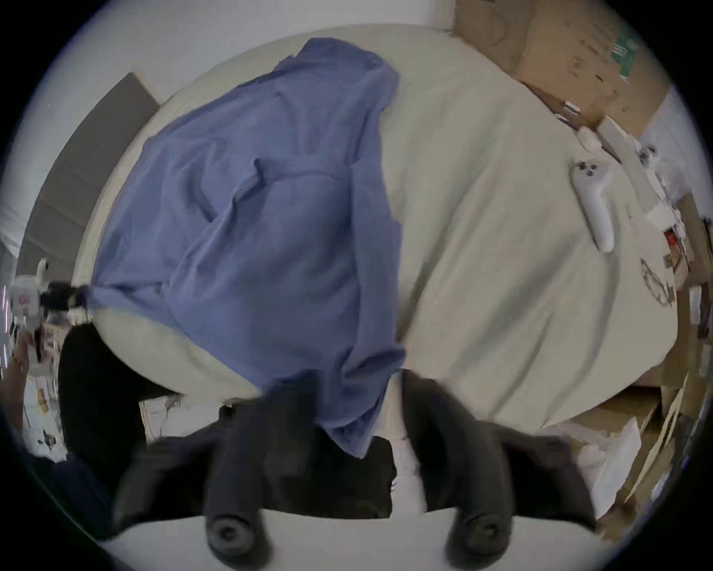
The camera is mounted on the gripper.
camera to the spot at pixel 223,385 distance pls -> 139 mm.
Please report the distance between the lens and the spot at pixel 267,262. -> 146 mm.
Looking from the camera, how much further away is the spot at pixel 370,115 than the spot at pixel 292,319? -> 37 mm.
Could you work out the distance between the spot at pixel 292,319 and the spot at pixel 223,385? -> 89 mm.
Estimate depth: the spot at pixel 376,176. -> 157 mm.
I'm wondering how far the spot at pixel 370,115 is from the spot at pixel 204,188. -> 198 mm.
